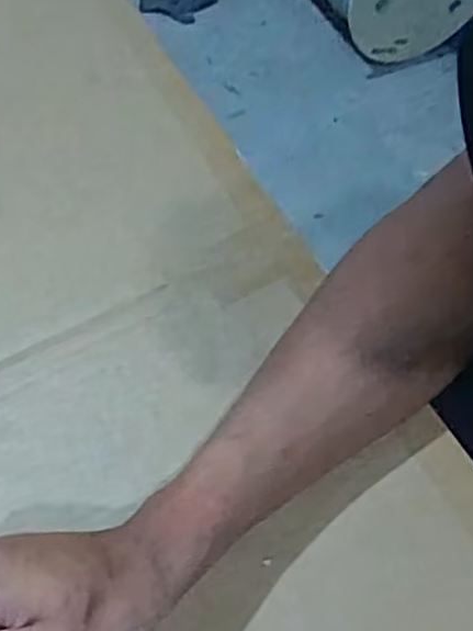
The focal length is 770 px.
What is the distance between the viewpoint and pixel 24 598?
29.1 centimetres

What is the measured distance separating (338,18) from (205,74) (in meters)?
0.298

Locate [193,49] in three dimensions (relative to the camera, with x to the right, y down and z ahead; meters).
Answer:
(-0.092, -0.549, 1.682)

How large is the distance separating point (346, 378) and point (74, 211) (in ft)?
0.754

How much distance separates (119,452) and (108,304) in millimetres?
99

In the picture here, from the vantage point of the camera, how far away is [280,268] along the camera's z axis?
1.579ft

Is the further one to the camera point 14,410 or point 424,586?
point 14,410

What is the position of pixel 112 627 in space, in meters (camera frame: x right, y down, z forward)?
(-0.051, 0.128, 0.304)

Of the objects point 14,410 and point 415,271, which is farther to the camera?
point 14,410

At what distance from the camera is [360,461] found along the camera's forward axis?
0.401 metres

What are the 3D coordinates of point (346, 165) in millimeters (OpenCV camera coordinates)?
(202, -273, 1483)

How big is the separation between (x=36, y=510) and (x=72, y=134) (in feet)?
0.878

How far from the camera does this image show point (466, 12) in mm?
1616

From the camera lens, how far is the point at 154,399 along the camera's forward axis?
1.423 feet

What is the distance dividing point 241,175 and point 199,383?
0.533 ft

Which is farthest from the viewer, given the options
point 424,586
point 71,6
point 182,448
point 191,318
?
point 71,6

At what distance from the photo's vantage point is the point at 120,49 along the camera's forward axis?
1.891 feet

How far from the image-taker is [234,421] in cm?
36.4

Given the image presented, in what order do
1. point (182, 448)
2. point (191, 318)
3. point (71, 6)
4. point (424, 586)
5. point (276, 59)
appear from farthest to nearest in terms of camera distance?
point (276, 59)
point (71, 6)
point (191, 318)
point (182, 448)
point (424, 586)

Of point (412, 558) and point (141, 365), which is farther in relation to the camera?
point (141, 365)

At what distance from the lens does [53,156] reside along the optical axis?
20.84 inches

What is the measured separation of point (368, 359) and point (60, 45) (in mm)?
354

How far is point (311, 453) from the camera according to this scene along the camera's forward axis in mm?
363
